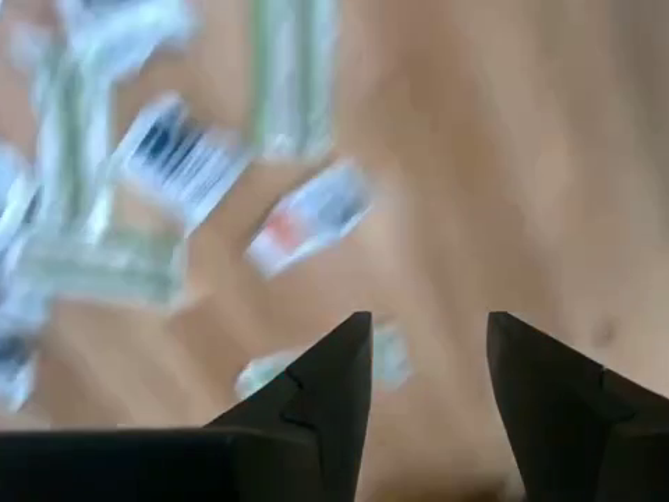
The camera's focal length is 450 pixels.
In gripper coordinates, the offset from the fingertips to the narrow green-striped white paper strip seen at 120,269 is 14.6 cm left, 3.0 cm down and 10.8 cm forward.
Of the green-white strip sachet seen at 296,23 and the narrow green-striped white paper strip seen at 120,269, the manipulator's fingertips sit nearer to the green-white strip sachet.
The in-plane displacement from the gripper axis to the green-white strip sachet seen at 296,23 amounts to 5.1 cm left and 7.9 cm up.
